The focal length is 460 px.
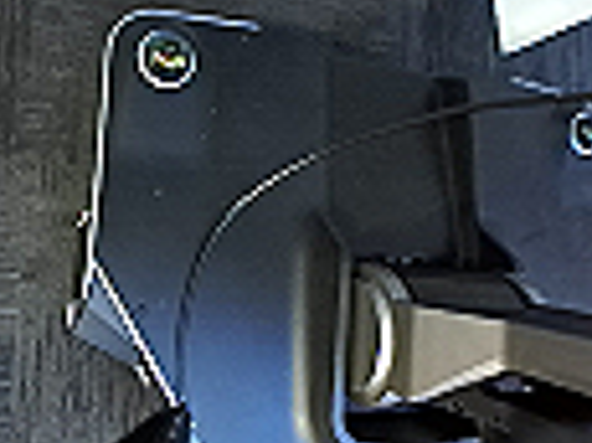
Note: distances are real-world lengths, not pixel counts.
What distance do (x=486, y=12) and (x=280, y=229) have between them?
742 mm

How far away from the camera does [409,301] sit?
0.38 metres

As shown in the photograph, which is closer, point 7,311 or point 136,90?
point 136,90

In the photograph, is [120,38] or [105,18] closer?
[120,38]

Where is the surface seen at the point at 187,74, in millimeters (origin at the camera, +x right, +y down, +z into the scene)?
(-101, -137, 425)

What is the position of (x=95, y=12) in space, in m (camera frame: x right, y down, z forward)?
(-0.293, -0.305, 0.652)

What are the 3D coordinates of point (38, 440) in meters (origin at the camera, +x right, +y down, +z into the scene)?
(-0.362, 0.309, 0.606)

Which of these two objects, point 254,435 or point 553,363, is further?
point 254,435

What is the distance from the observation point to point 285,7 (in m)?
0.78

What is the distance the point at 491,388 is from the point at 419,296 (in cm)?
9.3

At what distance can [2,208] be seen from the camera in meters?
0.59

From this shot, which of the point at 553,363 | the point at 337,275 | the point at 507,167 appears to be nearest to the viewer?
the point at 553,363

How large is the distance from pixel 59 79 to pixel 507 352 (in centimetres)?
63.7

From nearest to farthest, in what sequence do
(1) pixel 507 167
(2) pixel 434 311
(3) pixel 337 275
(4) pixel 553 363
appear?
(4) pixel 553 363
(2) pixel 434 311
(3) pixel 337 275
(1) pixel 507 167

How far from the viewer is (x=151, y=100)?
1.366ft

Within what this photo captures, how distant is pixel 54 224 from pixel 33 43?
256mm

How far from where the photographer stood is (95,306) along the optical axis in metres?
0.39

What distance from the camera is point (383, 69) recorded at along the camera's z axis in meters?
0.59

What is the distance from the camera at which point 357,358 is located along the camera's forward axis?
0.41m

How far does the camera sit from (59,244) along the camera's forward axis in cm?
61.5

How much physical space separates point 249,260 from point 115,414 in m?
0.39

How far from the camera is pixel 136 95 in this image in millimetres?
411

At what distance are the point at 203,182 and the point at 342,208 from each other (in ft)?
0.54
